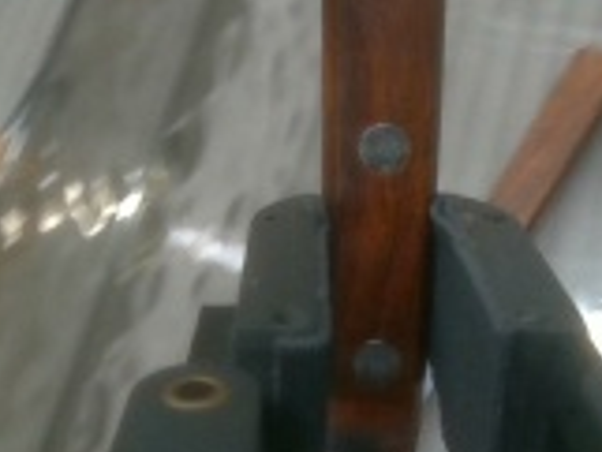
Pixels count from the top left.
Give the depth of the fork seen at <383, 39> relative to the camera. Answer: 8.3 cm.
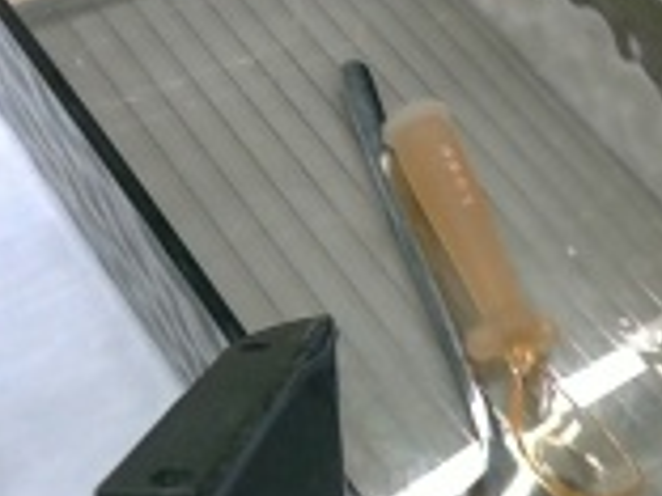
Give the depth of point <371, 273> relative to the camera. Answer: 25.8 cm.
